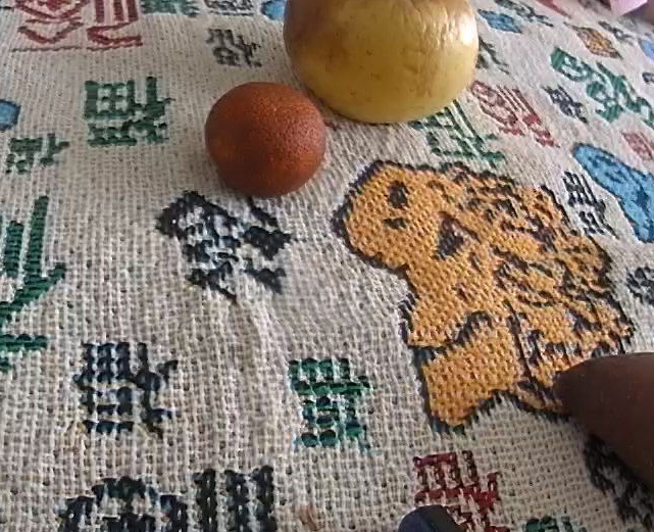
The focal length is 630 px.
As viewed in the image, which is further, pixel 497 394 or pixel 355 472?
pixel 497 394

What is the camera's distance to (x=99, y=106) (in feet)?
0.613

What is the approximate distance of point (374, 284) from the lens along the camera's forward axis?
160mm

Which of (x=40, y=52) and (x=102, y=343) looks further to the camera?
(x=40, y=52)

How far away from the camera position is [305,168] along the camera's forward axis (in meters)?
0.164

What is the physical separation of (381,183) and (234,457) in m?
0.100

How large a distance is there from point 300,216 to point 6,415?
9.3 centimetres

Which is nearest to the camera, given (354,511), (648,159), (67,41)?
(354,511)

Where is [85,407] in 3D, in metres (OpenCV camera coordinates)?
(-0.048, 0.029, 0.118)

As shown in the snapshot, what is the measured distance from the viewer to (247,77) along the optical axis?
21.7cm

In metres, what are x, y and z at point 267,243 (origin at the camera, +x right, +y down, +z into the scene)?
(-0.015, -0.006, 0.162)

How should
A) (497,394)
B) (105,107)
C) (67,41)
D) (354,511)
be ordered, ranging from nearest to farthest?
1. (354,511)
2. (497,394)
3. (105,107)
4. (67,41)

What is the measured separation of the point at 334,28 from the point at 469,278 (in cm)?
8.1

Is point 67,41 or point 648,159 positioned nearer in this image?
point 67,41

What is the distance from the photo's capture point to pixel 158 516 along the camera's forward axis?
107mm

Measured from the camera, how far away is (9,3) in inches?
8.94

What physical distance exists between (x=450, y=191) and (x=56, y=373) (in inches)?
5.11

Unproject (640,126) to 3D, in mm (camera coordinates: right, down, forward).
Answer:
(158, -69, 277)

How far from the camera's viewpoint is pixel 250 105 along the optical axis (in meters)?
0.158

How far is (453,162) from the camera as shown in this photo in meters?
0.207

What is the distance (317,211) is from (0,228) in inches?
3.35

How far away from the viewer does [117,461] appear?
112 millimetres

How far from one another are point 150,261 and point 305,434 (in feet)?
0.185
